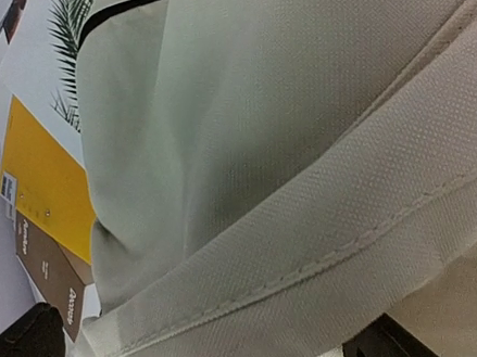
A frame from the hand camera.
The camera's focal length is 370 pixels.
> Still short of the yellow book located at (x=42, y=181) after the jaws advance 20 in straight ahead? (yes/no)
No
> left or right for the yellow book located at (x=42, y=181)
Confirmed: left.
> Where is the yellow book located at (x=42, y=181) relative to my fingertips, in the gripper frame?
Move the gripper 8.2 in left, 6.3 in down and 12.1 in forward.
